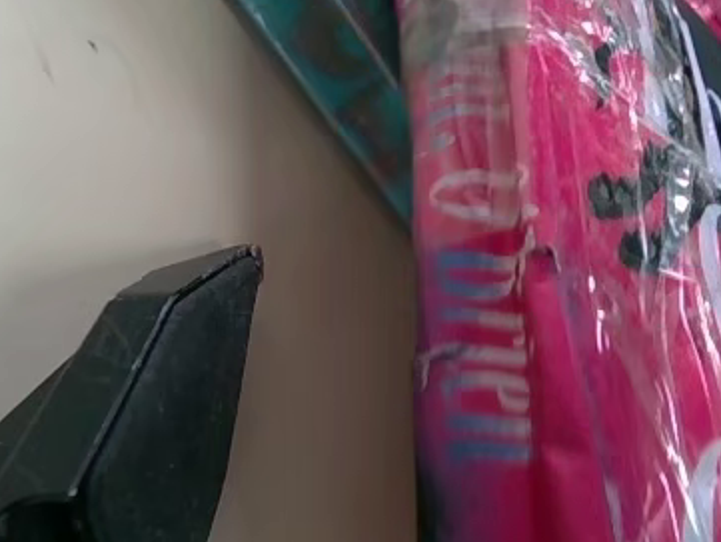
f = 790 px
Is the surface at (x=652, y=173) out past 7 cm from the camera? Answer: yes
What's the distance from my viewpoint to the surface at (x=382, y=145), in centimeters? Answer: 13.1
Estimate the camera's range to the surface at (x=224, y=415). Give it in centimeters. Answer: 9.2
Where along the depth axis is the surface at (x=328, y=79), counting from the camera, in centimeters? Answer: 12.8
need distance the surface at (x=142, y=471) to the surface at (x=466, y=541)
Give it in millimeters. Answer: 34
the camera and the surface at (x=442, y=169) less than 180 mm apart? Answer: yes
